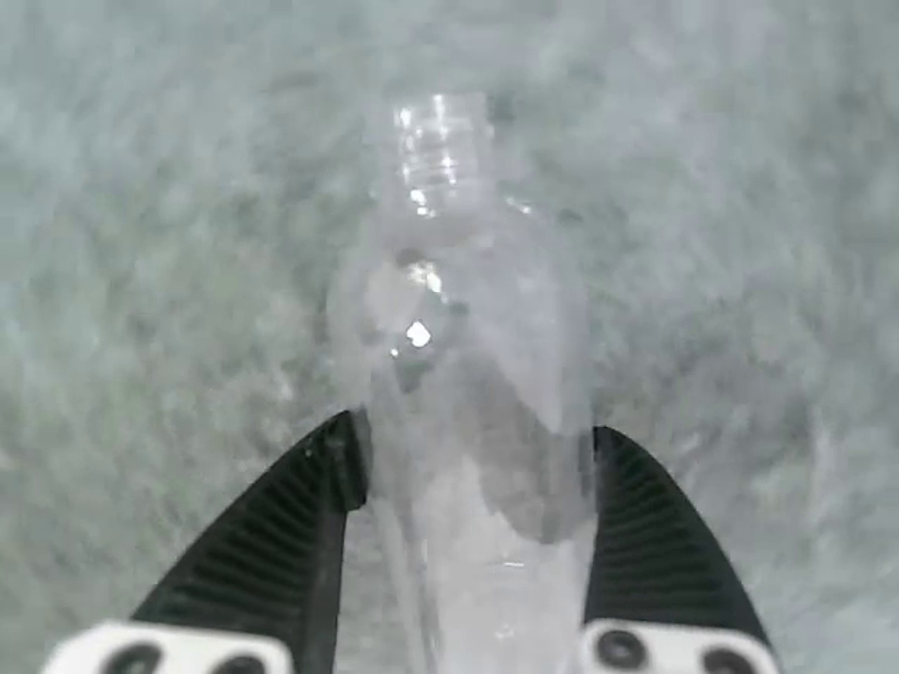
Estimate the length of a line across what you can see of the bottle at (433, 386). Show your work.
Physical span ≈ 5.0 cm
Opposite edges: (346, 392), (586, 378)
Apparent span = √((586 − 346)² + (392 − 378)²) = 240 px
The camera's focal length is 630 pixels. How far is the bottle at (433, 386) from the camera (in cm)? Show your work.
Depth = focal length × physical span ÷ apparent span = 630 × 5.0 ÷ 240 = 13.1 cm
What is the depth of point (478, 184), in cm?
11.4
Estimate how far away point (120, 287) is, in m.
0.125
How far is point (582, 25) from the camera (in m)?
0.110
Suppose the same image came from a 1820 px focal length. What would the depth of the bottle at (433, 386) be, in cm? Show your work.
Depth = focal length × physical span ÷ apparent span = 1820 × 5.0 ÷ 240 = 37.9 cm
